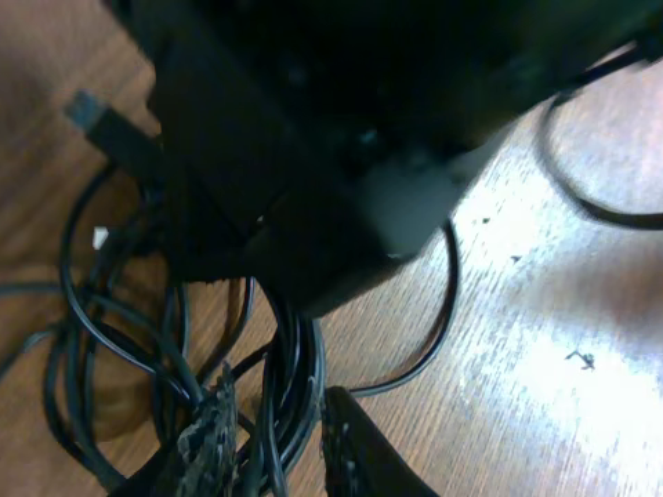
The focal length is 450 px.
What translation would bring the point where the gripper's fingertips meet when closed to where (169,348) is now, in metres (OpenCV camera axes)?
(-0.049, 0.002, 0.063)

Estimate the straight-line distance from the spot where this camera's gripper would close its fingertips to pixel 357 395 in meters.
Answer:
0.093

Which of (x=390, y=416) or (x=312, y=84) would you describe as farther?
(x=390, y=416)

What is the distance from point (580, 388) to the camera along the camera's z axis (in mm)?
218

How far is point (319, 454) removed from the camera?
0.172 m

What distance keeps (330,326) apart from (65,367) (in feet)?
0.331

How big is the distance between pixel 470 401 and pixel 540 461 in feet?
0.134

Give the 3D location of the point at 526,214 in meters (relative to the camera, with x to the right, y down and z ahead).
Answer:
(0.097, -0.017, 0.234)

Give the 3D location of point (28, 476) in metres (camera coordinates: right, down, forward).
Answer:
(-0.102, 0.077, 0.140)

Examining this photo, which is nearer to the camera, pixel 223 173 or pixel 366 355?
pixel 223 173

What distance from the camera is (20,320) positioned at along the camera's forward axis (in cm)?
15.0

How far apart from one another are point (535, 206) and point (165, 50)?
0.705 ft

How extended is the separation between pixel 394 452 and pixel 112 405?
4.91 inches

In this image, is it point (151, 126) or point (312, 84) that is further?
point (151, 126)

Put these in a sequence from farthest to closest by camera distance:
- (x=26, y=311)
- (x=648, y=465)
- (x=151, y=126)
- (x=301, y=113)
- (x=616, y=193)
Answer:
(x=616, y=193) → (x=648, y=465) → (x=151, y=126) → (x=26, y=311) → (x=301, y=113)

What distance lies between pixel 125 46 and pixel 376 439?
0.195 meters

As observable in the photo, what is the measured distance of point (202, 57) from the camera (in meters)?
0.060

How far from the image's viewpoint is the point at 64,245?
0.160m

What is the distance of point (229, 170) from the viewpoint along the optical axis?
0.231 ft

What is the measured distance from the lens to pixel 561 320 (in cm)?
22.4

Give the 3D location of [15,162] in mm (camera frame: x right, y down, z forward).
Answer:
(-123, -34, 163)

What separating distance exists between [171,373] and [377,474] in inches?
4.60

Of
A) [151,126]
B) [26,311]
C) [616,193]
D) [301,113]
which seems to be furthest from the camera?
[616,193]

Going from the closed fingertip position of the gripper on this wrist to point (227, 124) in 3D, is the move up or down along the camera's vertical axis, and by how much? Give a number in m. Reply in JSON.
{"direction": "up", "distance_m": 0.052}

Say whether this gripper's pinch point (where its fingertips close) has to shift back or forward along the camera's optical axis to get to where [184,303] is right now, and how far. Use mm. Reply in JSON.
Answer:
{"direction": "forward", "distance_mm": 74}

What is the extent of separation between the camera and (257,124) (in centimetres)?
6.1

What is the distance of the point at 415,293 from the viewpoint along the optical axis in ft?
0.665
